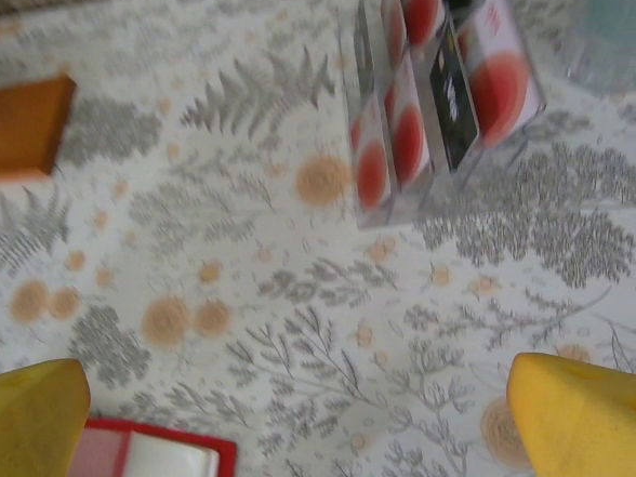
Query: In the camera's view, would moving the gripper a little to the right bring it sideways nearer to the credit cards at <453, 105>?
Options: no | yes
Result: yes
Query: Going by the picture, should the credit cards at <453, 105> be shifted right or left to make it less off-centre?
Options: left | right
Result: left
